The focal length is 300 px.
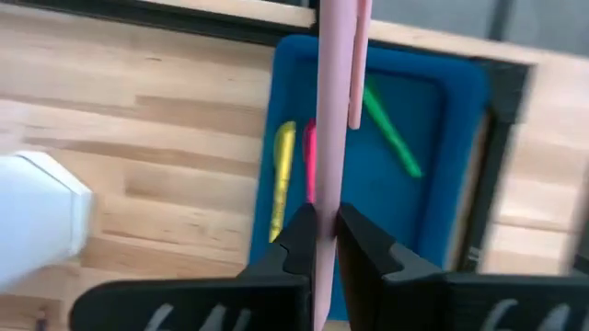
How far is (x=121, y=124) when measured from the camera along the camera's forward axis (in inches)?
12.64

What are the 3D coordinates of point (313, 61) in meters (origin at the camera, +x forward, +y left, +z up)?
(0.314, -0.015, 0.111)

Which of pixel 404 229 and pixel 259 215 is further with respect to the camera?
pixel 404 229

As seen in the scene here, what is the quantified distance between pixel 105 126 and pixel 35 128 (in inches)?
2.92

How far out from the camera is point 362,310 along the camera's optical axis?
0.233ft

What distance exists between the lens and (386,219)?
1.134ft

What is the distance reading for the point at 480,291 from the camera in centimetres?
3.5

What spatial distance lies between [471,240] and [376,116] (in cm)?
18.0

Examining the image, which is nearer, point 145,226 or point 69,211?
point 69,211

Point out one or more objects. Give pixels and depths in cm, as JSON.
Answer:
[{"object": "pink pen", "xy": [330, 110], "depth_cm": 8.9}, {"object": "blue tray", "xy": [442, 165], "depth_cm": 32.7}]

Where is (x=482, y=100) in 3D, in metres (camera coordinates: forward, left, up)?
(0.303, -0.187, 0.067)

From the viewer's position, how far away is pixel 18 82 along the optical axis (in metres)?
0.31

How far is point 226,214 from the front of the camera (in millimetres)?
340

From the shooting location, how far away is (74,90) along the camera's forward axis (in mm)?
314

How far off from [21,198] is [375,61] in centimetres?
34.2

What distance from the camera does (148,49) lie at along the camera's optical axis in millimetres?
311

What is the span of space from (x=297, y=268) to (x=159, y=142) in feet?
1.01
